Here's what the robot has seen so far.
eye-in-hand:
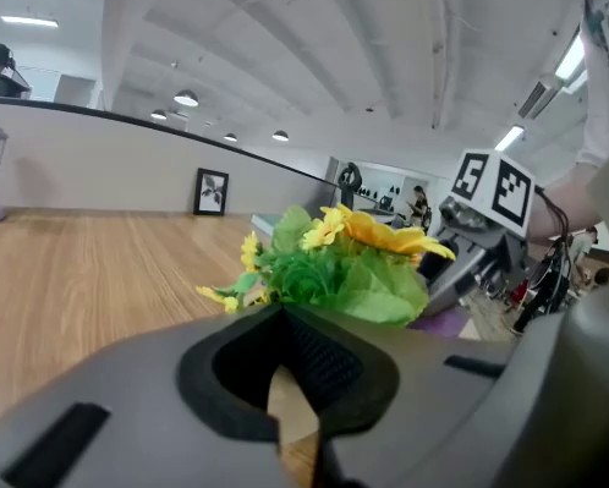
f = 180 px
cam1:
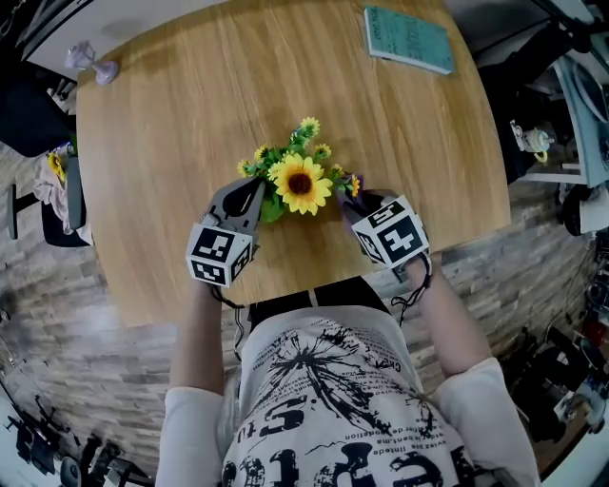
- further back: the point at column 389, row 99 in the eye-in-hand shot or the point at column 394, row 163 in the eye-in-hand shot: the point at column 394, row 163 in the eye-in-hand shot
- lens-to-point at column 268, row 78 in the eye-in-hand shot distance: 3.3 m
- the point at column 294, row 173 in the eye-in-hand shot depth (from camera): 0.9 m
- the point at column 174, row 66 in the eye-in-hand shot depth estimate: 2.4 m
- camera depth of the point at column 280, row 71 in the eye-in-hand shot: 3.0 m
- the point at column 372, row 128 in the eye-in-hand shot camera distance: 4.5 m
